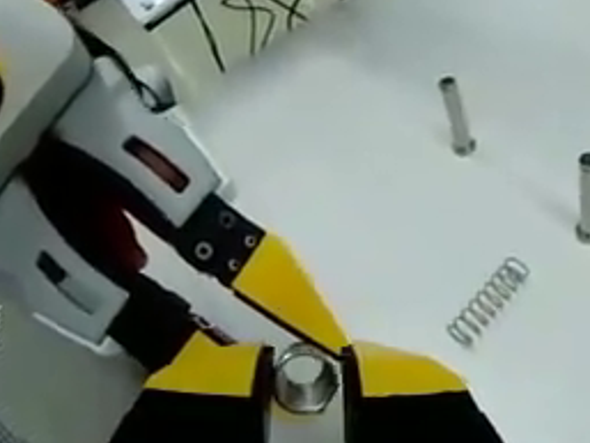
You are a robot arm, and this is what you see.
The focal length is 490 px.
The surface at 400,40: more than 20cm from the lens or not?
Yes
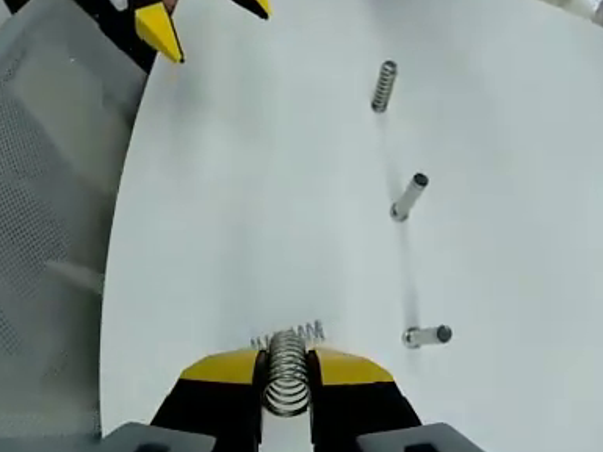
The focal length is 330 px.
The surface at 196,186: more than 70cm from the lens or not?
No
